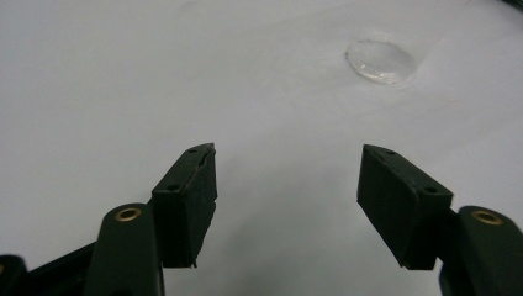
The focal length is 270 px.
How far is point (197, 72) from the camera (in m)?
0.181
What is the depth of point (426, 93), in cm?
17.4
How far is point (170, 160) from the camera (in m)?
0.144
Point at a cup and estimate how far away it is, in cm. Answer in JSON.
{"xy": [380, 59], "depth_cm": 19.0}
